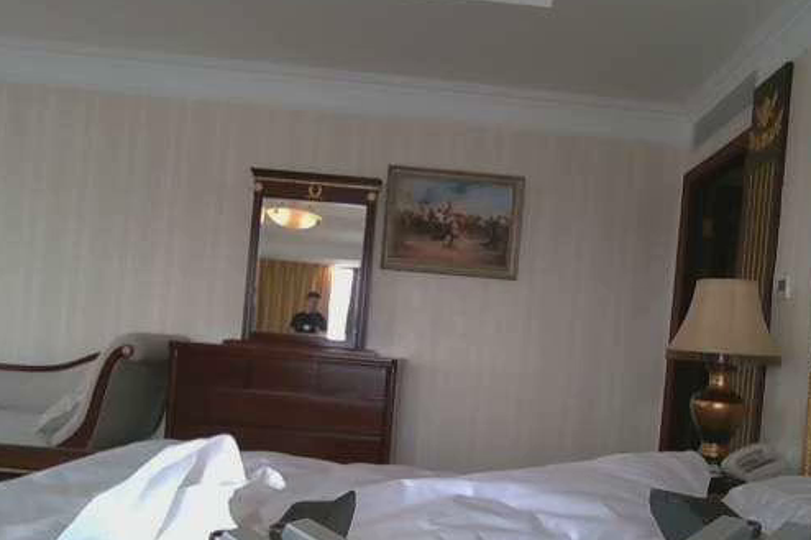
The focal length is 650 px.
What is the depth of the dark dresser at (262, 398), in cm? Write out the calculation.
Physical size ≈ 112.1 cm
Edge pixels: (169, 391), (393, 409)
Apparent size = √((393 - 169)² + (409 - 391)²) = 225 px
Depth = focal length × physical size / apparent size = 650 × 112.1 / 225 = 323.8 cm
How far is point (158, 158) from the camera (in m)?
3.66
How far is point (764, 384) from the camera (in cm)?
262.7
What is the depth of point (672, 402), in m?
3.65
